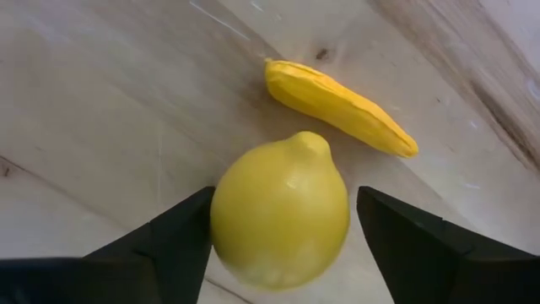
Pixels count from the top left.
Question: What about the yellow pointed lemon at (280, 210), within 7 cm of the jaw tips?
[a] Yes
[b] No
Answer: [a] Yes

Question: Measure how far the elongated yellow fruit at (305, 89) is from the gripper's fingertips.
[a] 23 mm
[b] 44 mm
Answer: [b] 44 mm

